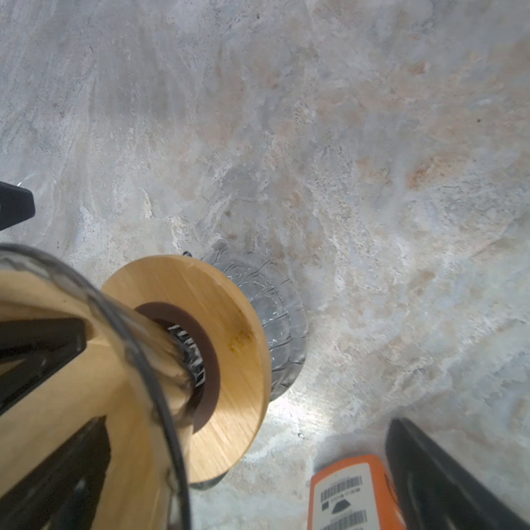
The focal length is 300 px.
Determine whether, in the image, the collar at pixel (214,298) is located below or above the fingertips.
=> Above
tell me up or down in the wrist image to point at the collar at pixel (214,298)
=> up
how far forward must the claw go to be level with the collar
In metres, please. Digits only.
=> 0.045
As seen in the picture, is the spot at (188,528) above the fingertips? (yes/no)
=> No
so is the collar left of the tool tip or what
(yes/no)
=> Yes
